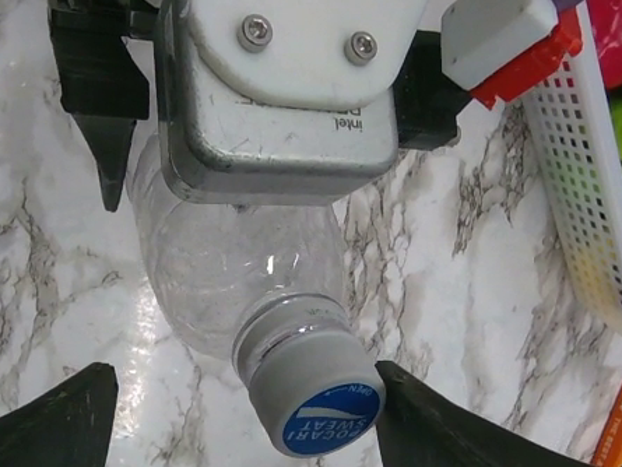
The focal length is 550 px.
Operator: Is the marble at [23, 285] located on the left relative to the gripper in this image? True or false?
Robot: true
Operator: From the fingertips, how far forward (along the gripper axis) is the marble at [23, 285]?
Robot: I'd say 152 mm.
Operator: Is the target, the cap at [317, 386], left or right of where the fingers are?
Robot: Right!
